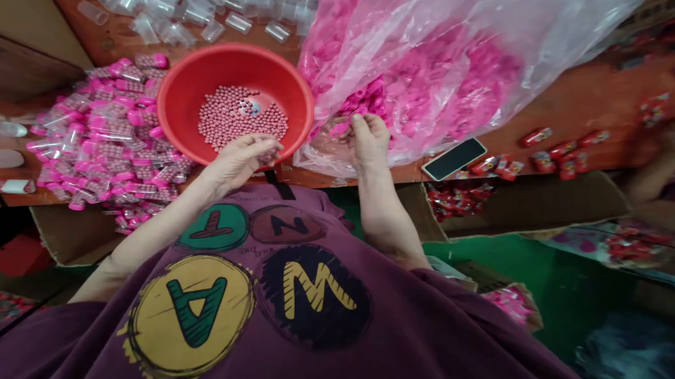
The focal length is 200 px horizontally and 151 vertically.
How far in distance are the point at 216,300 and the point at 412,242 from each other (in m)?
0.31

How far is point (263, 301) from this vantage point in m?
0.13

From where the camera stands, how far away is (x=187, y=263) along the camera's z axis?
0.14 m

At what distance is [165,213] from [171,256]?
0.13 m

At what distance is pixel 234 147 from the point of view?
275mm

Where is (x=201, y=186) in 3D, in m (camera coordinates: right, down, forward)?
(-0.185, -0.005, 0.241)

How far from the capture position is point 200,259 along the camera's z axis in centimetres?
14.7

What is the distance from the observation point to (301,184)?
583 millimetres

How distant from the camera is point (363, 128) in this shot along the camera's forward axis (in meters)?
0.36

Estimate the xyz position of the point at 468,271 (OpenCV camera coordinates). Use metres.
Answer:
(1.002, 0.877, 2.027)

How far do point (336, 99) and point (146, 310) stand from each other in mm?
515

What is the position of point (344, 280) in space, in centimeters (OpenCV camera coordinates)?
(0.5, 10.5, 18.7)

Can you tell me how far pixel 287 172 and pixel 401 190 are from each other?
1.539 ft

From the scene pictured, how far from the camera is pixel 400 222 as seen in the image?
374 mm

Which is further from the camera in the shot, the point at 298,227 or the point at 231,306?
the point at 298,227

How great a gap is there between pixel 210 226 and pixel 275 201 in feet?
0.36

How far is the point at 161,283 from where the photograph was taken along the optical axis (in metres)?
0.12

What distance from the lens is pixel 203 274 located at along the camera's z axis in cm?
14.0

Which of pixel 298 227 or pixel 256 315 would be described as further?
pixel 298 227

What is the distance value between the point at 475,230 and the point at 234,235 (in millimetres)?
1398
